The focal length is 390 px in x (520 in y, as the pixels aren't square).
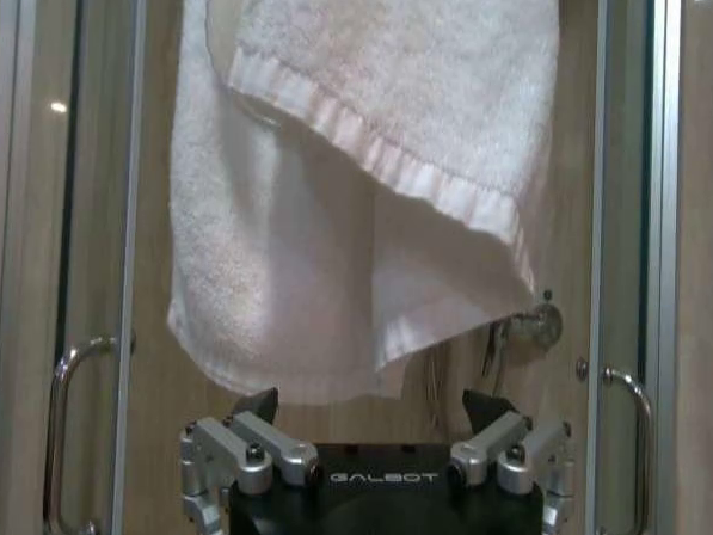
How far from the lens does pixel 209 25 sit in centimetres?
23.8

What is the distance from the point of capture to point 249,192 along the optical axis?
0.246 meters

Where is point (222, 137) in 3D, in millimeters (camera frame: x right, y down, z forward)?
(-85, -62, 247)

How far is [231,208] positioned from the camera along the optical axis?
0.247 m

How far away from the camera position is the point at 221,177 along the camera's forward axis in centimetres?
24.8

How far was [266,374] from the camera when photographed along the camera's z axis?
0.244m

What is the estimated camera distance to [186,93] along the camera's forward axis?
0.246 meters

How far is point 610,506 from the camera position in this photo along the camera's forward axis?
377mm

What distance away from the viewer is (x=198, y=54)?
0.245 metres

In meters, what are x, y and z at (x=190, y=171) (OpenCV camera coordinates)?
(-0.106, -0.046, 0.247)

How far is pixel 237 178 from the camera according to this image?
0.247 metres
